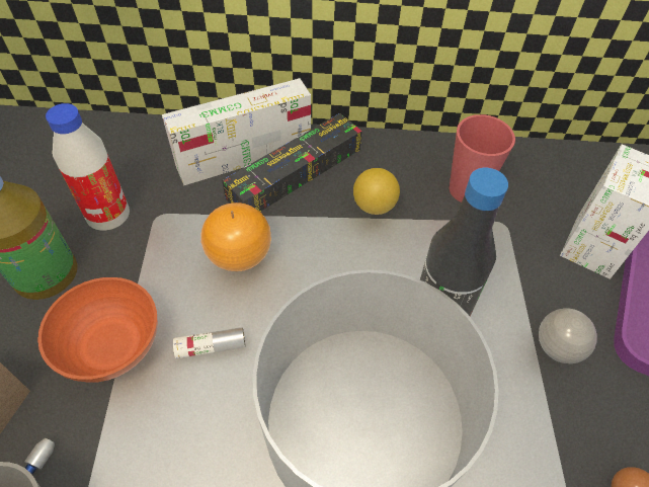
I want to know how far the battery near (209,342) is from the camera. In inches, please. Round it. approx. 23 in
So how far away from us is the bowl near (98,329) in this picture? In inches, please. Round it. approx. 24 in
If you measured from the camera, would the plug near (39,455) or the point at (403,150) be closer? the plug near (39,455)
How far apart are the box near (620,211) and the plug near (39,455) in real space, point to point? In inches, please. Round it. approx. 24 in
How far is the point at (598,237) from where the picture was taken? In inches, please. Round it. approx. 25 in
